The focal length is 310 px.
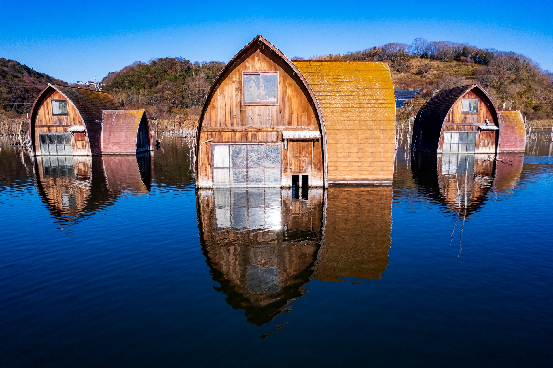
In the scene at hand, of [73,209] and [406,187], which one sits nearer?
[73,209]

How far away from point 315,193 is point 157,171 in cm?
1693

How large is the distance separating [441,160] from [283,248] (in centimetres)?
2968

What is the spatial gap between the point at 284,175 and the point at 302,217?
604cm

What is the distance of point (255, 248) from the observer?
11562mm

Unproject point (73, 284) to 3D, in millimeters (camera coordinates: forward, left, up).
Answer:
(9086, 5926, -2940)

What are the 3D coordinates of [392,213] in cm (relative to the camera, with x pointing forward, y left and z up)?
(1576, -588, -151)

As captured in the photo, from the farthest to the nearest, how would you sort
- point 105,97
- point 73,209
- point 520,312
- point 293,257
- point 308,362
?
1. point 105,97
2. point 73,209
3. point 293,257
4. point 520,312
5. point 308,362

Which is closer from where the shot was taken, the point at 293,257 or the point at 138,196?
the point at 293,257

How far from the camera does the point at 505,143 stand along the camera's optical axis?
40375mm

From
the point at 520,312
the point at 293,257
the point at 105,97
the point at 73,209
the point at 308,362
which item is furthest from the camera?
the point at 105,97

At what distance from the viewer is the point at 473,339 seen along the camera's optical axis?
666cm

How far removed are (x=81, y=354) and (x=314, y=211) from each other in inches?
460

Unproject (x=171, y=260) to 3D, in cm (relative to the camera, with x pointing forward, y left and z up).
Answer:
(1058, 356, -261)

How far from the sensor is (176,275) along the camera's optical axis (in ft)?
31.3

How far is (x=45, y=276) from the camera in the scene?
31.5 feet

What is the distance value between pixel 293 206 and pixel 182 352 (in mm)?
11355

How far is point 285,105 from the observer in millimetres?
19453

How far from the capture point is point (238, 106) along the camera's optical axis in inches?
766

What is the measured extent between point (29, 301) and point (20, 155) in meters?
42.5

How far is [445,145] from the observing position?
40.1m

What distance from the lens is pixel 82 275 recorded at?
379 inches

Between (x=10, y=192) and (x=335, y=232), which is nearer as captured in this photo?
(x=335, y=232)
